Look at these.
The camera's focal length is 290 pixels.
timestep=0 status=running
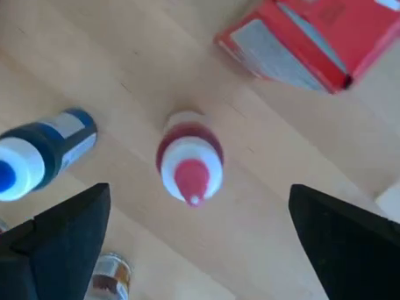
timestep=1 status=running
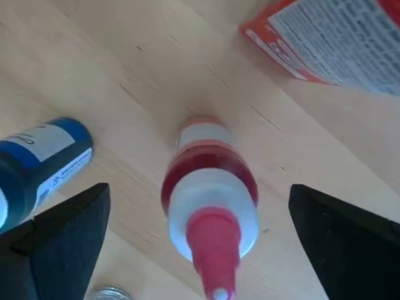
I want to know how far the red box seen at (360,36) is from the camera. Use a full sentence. The range from the camera to the red box seen at (360,36) is 0.062 m.
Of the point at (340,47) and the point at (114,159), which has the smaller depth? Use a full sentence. Of the two, the point at (340,47) and the point at (114,159), the one nearest the camera is the point at (340,47).
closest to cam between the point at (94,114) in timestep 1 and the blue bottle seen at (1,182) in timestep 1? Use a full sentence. Comparing how far the point at (94,114) in timestep 1 and the blue bottle seen at (1,182) in timestep 1 are from the camera, the nearer is the blue bottle seen at (1,182) in timestep 1.
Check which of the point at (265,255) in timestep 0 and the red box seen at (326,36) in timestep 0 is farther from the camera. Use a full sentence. For the point at (265,255) in timestep 0 versus the red box seen at (326,36) in timestep 0, the deeper object is the point at (265,255) in timestep 0.
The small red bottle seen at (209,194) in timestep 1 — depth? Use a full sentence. In camera coordinates, the small red bottle seen at (209,194) in timestep 1 has a depth of 0.081 m.
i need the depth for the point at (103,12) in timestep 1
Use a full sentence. In camera coordinates, the point at (103,12) in timestep 1 has a depth of 0.153 m.
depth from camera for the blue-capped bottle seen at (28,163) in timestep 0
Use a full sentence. The blue-capped bottle seen at (28,163) in timestep 0 lies at roughly 0.123 m from the camera.
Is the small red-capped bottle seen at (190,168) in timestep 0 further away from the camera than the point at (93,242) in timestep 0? yes
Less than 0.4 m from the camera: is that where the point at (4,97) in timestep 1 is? yes
